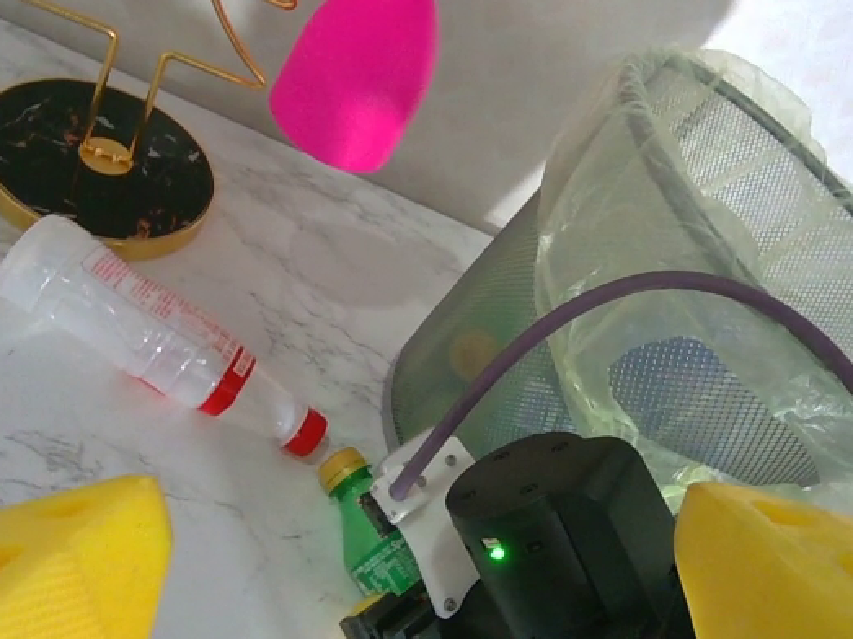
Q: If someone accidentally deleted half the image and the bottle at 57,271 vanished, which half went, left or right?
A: Left.
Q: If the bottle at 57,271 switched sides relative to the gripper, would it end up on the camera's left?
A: No.
